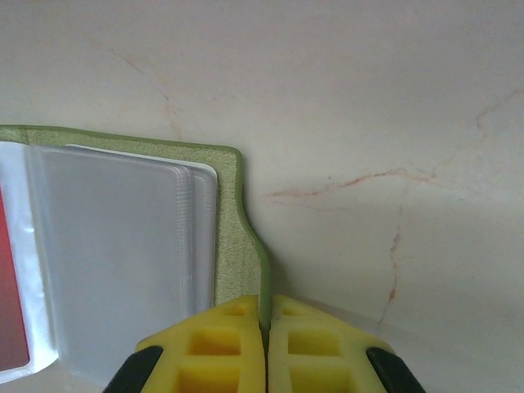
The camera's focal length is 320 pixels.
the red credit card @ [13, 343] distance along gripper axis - 24 mm
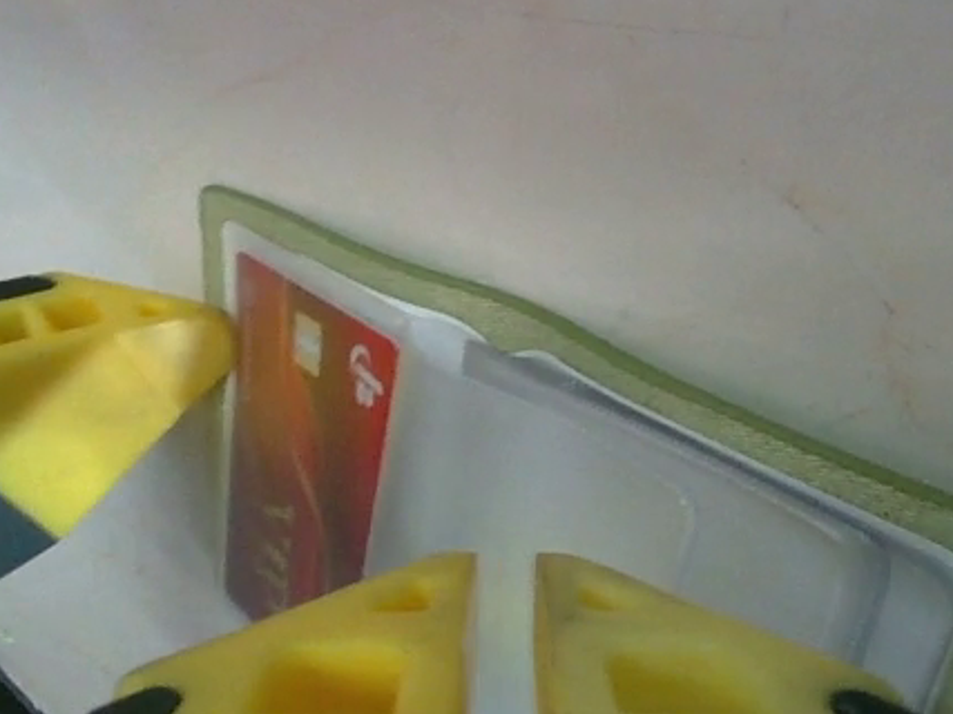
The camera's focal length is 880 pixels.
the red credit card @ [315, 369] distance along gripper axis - 76 mm
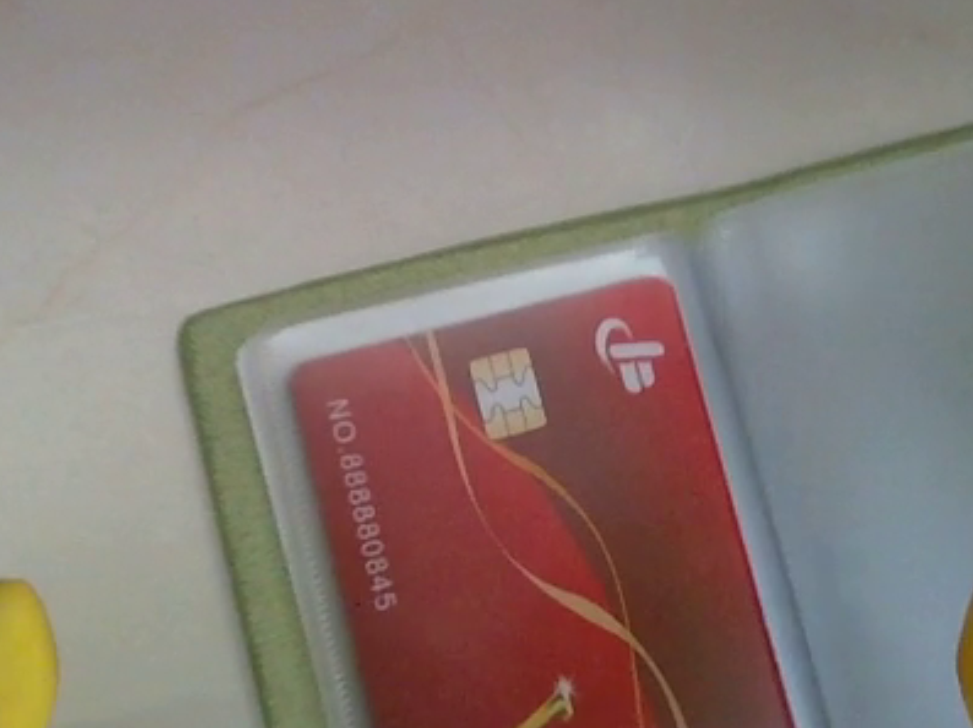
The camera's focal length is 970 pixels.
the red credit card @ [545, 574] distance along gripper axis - 28 mm
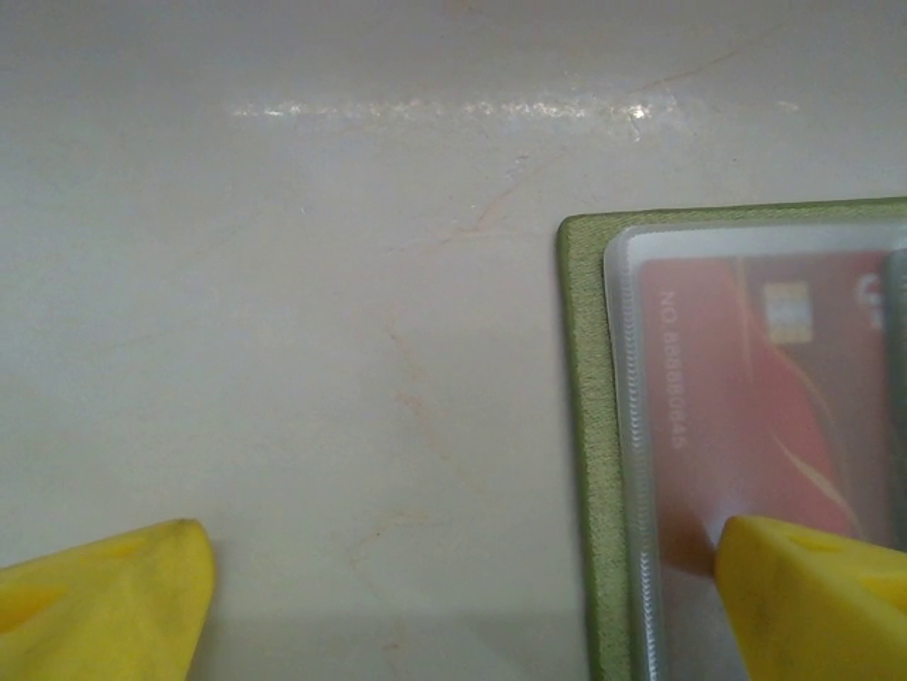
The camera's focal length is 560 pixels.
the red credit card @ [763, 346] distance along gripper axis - 17 mm
